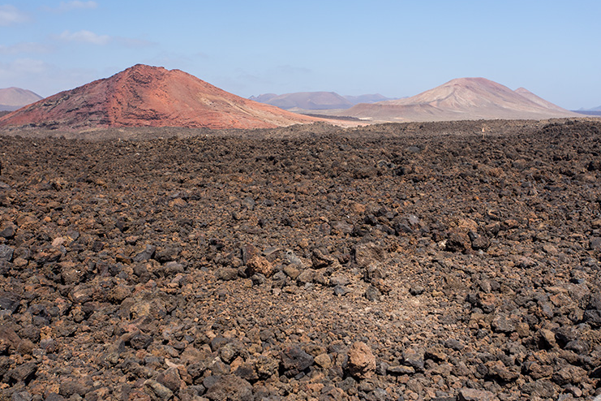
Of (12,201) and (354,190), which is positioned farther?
(354,190)

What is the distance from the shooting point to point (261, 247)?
18.3ft

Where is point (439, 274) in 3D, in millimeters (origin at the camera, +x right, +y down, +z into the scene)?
(1571, 841, 5028)

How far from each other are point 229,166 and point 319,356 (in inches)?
234

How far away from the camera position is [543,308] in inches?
165

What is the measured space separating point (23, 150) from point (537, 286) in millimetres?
10727

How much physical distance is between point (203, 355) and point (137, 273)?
64.4 inches

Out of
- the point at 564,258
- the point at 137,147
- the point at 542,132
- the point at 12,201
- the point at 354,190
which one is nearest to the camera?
the point at 564,258

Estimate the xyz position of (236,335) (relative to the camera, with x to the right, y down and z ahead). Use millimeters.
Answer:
(-576, 1214, 3959)

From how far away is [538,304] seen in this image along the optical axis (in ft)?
14.1

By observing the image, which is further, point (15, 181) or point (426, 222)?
point (15, 181)

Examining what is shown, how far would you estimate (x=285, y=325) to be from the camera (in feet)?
13.4

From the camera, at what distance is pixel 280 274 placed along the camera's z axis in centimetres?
498

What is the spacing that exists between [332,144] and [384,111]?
6925 cm

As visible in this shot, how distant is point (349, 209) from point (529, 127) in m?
17.0

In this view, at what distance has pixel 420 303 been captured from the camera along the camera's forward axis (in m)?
4.53

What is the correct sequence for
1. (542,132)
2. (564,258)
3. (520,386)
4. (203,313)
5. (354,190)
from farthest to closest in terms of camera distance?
(542,132)
(354,190)
(564,258)
(203,313)
(520,386)

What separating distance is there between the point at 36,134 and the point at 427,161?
28188mm

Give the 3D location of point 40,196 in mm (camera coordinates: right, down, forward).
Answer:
(-3922, -55, 6650)

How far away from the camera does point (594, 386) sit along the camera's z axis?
10.9ft

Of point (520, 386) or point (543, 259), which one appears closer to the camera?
point (520, 386)

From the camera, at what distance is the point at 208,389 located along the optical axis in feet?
10.8

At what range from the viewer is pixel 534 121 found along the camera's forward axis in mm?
24542
